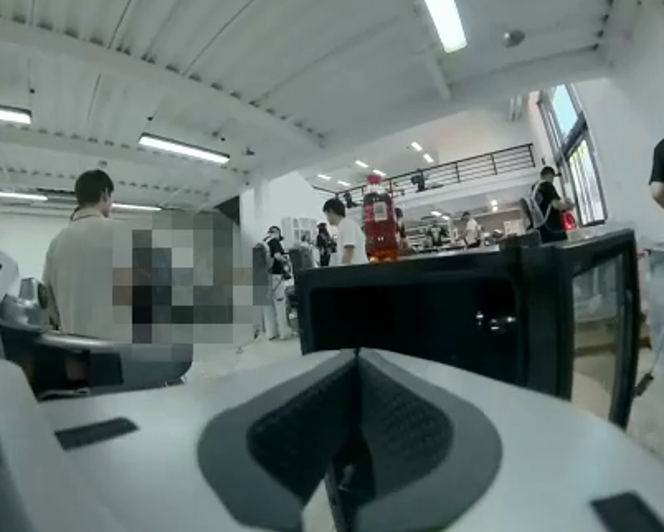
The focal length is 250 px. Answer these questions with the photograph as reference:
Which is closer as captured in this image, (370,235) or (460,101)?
(370,235)

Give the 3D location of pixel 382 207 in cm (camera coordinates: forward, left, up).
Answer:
(41.5, -8.7, 10.0)

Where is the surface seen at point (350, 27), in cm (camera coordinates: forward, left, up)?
(142.2, -11.0, 185.3)

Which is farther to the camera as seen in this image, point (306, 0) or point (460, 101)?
point (460, 101)

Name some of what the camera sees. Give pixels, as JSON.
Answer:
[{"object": "fridge door", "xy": [600, 303]}]

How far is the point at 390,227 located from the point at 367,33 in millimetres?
2096

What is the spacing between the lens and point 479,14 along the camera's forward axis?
116.7cm

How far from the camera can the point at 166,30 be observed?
1.198 metres

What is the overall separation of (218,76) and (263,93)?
497 millimetres

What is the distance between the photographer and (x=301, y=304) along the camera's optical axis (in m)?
0.455

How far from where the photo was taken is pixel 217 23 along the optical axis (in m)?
1.255

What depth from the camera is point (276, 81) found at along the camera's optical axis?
79.84 inches

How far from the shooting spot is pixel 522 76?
1.712 m

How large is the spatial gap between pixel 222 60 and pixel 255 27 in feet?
1.543

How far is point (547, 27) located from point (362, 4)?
174.1 cm

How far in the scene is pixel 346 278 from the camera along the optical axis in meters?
0.390

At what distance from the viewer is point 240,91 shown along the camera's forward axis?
210.7 cm

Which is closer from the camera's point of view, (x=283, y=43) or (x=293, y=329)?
(x=283, y=43)
